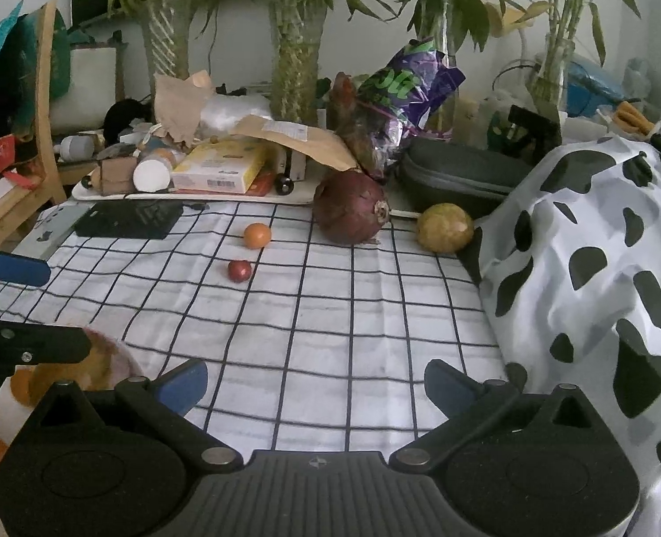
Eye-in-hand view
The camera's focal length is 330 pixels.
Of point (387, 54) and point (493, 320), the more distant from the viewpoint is point (387, 54).
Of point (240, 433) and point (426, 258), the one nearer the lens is point (240, 433).
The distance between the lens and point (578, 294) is 0.235 metres.
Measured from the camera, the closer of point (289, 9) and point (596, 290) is point (596, 290).
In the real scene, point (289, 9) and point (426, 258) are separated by 0.394 metres, point to point.
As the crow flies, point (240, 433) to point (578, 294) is 0.298 metres.
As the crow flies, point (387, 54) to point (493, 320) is 0.873 metres.
